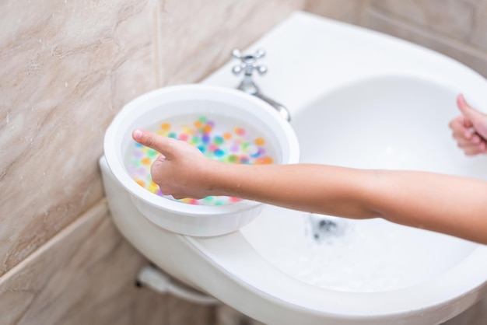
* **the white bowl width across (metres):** 0.23
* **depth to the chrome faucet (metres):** 1.29
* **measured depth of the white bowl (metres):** 1.23
